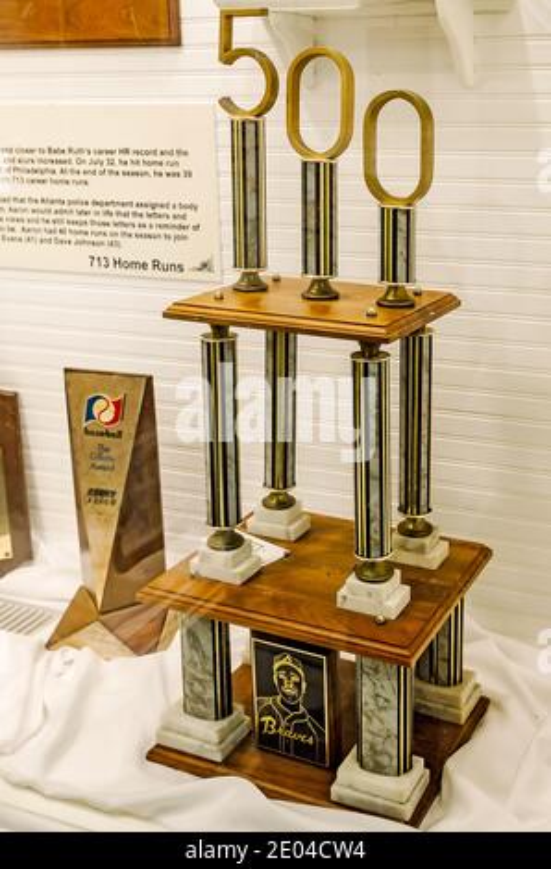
the trophy plaque seen at (115,514) range from camera ... 6.8 ft
width of the large trophy seen at (328,559) ... 1.1 ft
the large trophy seen at (328,559) depth value ... 5.9 ft
the marble column seen at (383,746) estimated length ... 0.5 ft
which bigger the large trophy seen at (328,559) vs the trophy plaque seen at (115,514) ... The large trophy
sensor-to-marble column seen at (383,746) distance ... 5.5 ft
